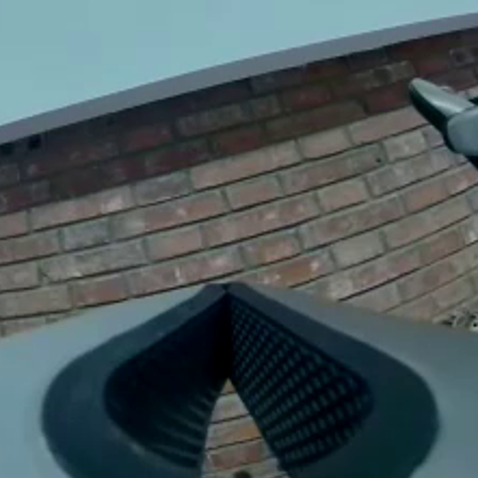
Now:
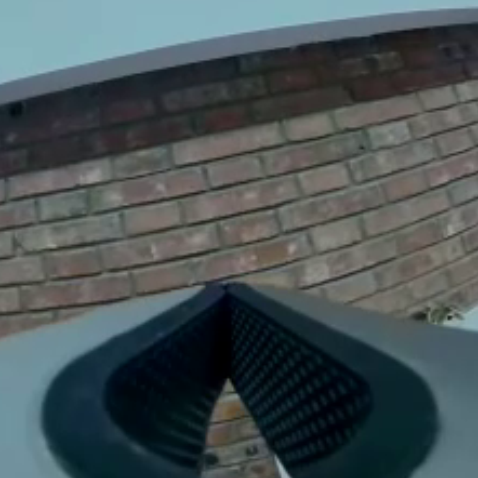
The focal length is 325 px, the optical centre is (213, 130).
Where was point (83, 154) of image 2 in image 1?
[103, 183]
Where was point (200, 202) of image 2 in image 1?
[221, 224]
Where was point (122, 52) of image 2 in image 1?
[137, 83]
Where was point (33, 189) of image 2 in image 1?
[56, 219]
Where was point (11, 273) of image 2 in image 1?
[38, 303]
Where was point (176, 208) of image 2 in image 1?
[198, 232]
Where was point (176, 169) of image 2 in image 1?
[196, 193]
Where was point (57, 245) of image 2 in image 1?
[82, 273]
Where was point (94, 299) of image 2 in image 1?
hidden
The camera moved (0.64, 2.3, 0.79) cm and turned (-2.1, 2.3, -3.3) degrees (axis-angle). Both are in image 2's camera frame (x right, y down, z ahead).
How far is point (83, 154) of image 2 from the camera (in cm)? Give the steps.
Same point in image 1: (103, 183)
Lens distortion: too large to triangulate
Depth: about 64.9 cm
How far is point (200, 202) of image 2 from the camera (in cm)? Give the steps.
Same point in image 1: (221, 224)
Lens distortion: small
Without the rotation = (221, 224) rotated by (2.1, -2.3, 3.3) degrees = (203, 211)
Parallax in y = 211 - 202 = 9 px, too small to triangulate
Depth: about 63.6 cm
